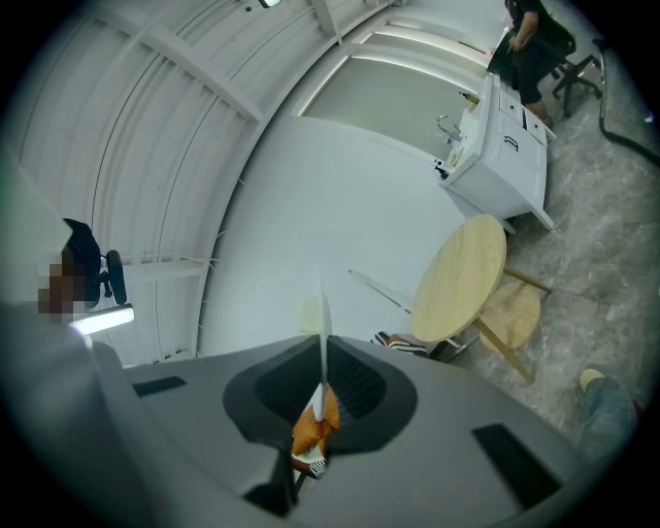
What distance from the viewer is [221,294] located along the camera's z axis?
1.802m

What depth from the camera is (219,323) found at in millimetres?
1870

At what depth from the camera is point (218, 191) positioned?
1498 mm

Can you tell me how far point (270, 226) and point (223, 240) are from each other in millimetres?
772

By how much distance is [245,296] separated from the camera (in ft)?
5.468

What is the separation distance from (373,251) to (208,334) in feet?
8.861

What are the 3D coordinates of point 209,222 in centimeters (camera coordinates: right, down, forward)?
(-141.0, -46.8, 156.3)

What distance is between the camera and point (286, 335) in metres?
1.540

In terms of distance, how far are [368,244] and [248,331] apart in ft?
5.621

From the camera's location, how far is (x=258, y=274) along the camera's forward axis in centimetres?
159.1

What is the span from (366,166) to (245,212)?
4.430ft

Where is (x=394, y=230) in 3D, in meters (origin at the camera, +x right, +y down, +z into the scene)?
(0.527, -0.251, 1.188)

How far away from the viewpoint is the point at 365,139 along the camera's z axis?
3.918ft

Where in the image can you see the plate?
(322, 310)

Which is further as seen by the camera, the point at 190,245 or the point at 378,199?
the point at 190,245

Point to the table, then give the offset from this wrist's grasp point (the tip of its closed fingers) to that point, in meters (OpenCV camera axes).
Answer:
[464,279], offset (0.468, 0.009, 0.325)

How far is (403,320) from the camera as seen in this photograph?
120.2 cm

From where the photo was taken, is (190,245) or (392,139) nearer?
(392,139)
